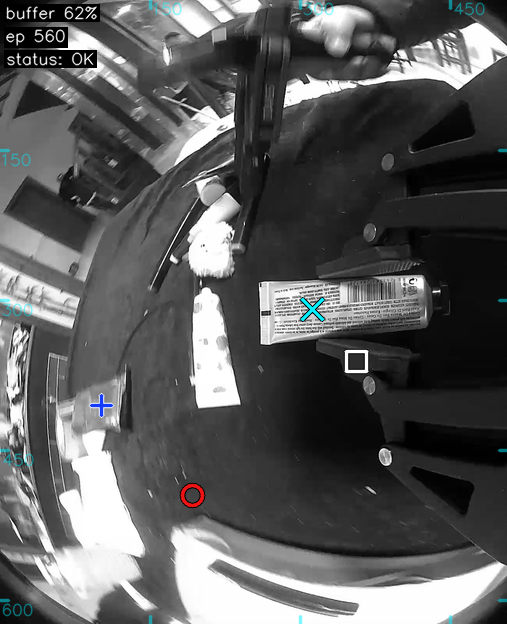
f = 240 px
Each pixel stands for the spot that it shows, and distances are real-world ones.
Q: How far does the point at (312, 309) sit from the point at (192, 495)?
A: 21 cm
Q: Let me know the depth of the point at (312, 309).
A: 12 cm
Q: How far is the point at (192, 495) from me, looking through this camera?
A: 18 cm
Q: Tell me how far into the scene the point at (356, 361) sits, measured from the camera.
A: 9 cm
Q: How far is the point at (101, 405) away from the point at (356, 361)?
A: 32 cm
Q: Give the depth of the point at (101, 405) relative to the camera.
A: 25 cm
